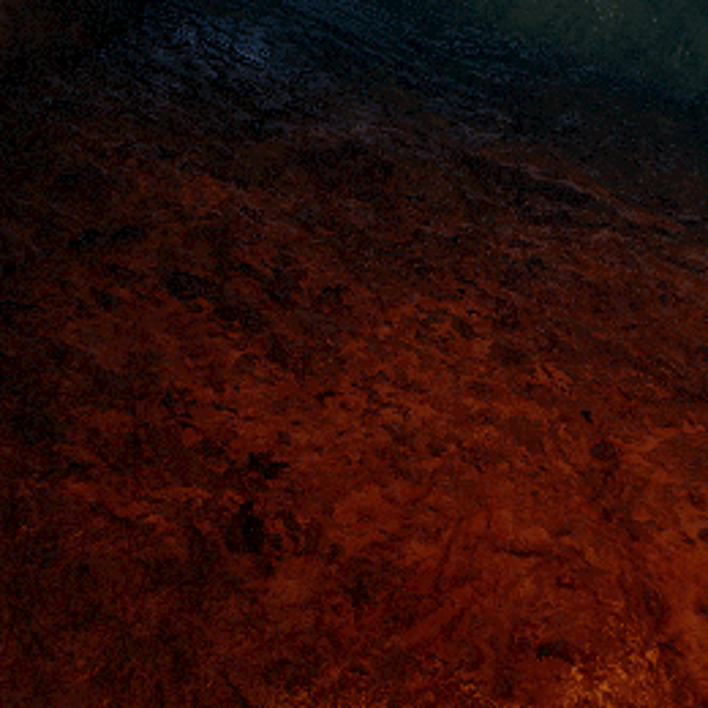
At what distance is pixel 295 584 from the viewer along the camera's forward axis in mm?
1681

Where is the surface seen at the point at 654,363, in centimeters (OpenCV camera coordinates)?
(97, 4, 271)

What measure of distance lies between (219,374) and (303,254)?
0.68 meters

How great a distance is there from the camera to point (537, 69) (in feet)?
16.8

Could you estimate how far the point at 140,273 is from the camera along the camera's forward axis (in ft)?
7.83

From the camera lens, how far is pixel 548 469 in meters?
2.14

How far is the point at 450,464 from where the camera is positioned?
2075 mm

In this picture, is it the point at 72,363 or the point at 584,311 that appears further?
the point at 584,311

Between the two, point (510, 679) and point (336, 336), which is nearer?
point (510, 679)

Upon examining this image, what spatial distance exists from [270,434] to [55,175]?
3.72ft

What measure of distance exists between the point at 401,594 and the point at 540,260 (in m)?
1.63

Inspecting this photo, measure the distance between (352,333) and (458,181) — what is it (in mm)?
1268

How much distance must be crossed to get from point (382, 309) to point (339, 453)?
0.68m

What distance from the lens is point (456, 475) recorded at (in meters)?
2.05

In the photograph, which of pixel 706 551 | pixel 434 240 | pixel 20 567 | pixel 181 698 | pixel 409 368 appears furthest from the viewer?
pixel 434 240

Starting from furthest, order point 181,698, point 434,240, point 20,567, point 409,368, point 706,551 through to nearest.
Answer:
point 434,240 > point 409,368 > point 706,551 > point 20,567 > point 181,698

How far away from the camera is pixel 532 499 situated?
2.03m

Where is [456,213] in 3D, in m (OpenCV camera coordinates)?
(0.38, -0.50, 3.19)

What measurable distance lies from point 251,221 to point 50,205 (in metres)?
0.58

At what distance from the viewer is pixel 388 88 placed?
433 cm

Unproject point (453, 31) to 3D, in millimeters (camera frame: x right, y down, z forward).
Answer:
(640, -1975, 5538)

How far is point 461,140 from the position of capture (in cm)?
391

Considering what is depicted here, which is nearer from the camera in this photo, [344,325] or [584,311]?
[344,325]
